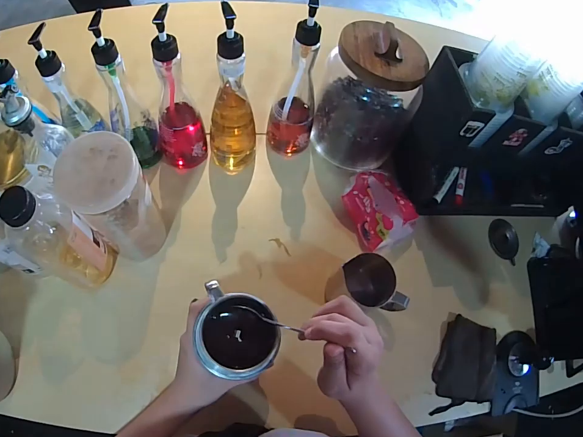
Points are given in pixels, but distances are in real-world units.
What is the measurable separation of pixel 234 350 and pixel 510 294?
0.520 meters

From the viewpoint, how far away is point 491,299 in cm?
57.9

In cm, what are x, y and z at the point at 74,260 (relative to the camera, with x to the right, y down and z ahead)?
(-32.3, 6.0, 49.2)

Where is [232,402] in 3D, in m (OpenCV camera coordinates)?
(-0.074, 0.249, 0.460)

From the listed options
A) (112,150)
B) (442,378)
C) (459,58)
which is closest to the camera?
(112,150)

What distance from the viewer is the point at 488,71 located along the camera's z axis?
39.4 cm

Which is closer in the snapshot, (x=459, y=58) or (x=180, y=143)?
(x=459, y=58)

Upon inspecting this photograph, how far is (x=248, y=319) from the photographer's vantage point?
1.200 ft

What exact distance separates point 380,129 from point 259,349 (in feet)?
1.233

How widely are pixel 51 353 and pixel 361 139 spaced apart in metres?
0.560

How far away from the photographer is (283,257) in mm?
552

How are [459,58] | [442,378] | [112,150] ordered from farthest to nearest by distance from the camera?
[442,378] → [459,58] → [112,150]

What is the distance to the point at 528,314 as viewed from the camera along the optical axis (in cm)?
58.4

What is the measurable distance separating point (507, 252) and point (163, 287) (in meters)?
0.603

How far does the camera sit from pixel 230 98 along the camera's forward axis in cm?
46.6

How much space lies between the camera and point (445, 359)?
530 mm

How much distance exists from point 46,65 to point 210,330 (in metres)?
0.358

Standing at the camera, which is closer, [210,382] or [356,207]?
[210,382]

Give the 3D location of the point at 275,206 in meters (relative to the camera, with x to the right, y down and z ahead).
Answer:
(-0.025, -0.019, 0.580)

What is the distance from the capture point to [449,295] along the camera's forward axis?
0.572m

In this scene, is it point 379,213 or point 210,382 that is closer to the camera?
point 210,382

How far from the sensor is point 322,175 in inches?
24.10

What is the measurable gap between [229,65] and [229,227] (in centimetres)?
24.5
